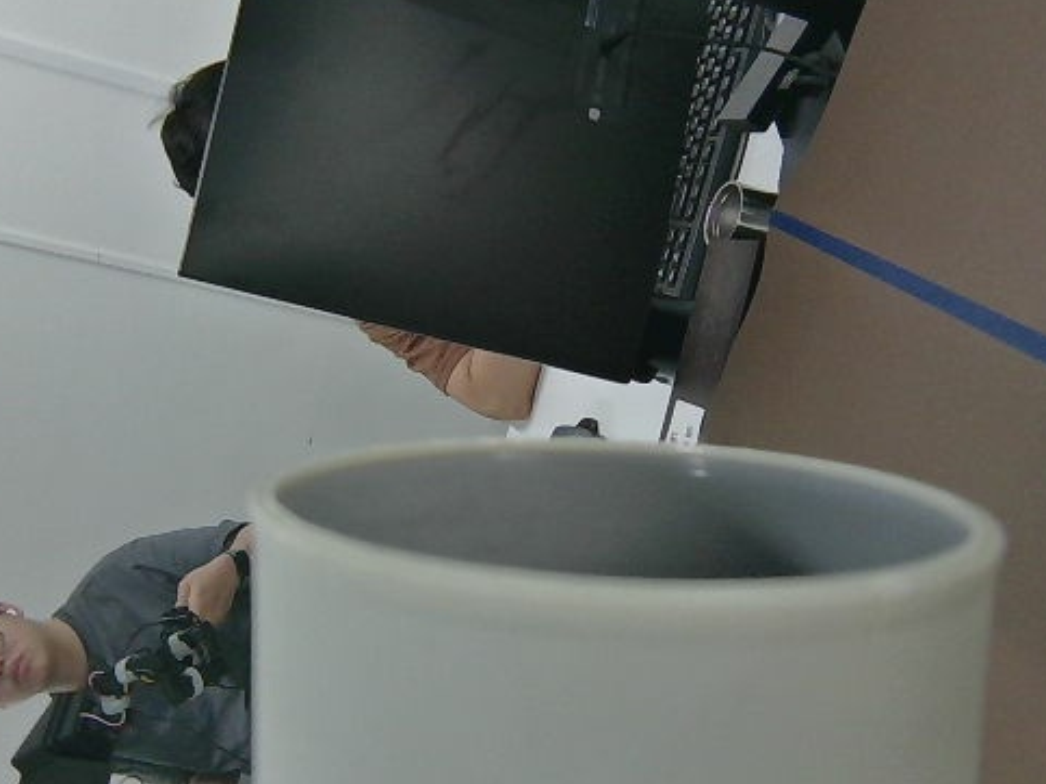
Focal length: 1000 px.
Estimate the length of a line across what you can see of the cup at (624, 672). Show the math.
True size ≈ 9.1 cm
Endpoints: (258, 672), (984, 672)
Size in the image = 984 - 258 = 726 px
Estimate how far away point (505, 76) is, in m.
0.67
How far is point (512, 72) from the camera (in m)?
0.67
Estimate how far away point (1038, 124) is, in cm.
43.6
